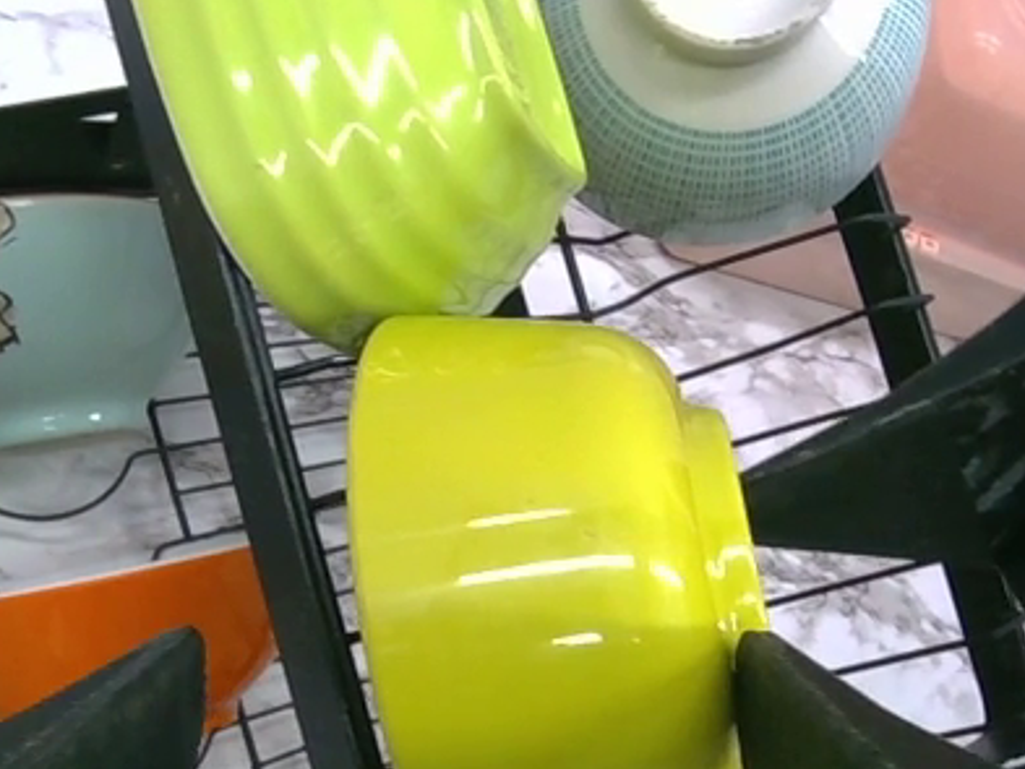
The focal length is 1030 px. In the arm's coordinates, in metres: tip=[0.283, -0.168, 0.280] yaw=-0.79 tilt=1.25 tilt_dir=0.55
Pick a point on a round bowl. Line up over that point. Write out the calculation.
Round bowl: pixel (551, 546)
Going straight down, the gripper lands at: (465, 655)
Gap right in the picture ≈ 0.003 m
Gap up in the picture ≈ 0.013 m
Picture right, in the arm's axes = (cos(yaw), sin(yaw)) = (cos(-0.79), sin(-0.79)) = (0.704, -0.710)
Picture up, in the arm's axes = (-sin(yaw), cos(yaw)) = (0.710, 0.704)
Move = gap right × picture right + gap up × picture up = 0.003 × (0.704, -0.710) + 0.013 × (0.710, 0.704) = (0.011, 0.007) m
Goal = tip + move = (0.283, -0.168) + (0.011, 0.007) = (0.294, -0.161) m
Length of the move = √(0.011² + 0.007²) = 0.013 m
Lined up already (within 0.02 m)? 0.013 < 0.02, so yes
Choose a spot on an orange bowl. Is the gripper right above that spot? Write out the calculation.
Orange bowl: pixel (9, 650)
Going straight down, the gripper lands at: (465, 655)
Gap right in the picture ≈ -0.038 m
Gap up in the picture ≈ 0.022 m
Picture right, in the arm's axes = (cos(yaw), sin(yaw)) = (cos(-0.79), sin(-0.79)) = (0.704, -0.710)
Picture up, in the arm's axes = (-sin(yaw), cos(yaw)) = (0.710, 0.704)
Move = gap right × picture right + gap up × picture up = -0.038 × (0.704, -0.710) + 0.022 × (0.710, 0.704) = (-0.011, 0.042) m
Goal = tip + move = (0.283, -0.168) + (-0.011, 0.042) = (0.272, -0.126) m
Length of the move = √((-0.011)² + 0.042²) = 0.043 m
Lined up (within 0.02 m)? 0.043 ≥ 0.02, so no
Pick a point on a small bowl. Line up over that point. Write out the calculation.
Small bowl: pixel (19, 311)
Going straight down, the gripper lands at: (465, 655)
Gap right in the picture ≈ -0.049 m
Gap up in the picture ≈ 0.114 m
Picture right, in the arm's axes = (cos(yaw), sin(yaw)) = (cos(-0.79), sin(-0.79)) = (0.704, -0.710)
Picture up, in the arm's axes = (-sin(yaw), cos(yaw)) = (0.710, 0.704)
Move = gap right × picture right + gap up × picture up = -0.049 × (0.704, -0.710) + 0.114 × (0.710, 0.704) = (0.046, 0.115) m
Goal = tip + move = (0.283, -0.168) + (0.046, 0.115) = (0.329, -0.053) m
Length of the move = √(0.046² + 0.115²) = 0.124 m
Lined up already (within 0.02 m)? 0.124 ≥ 0.02, so no
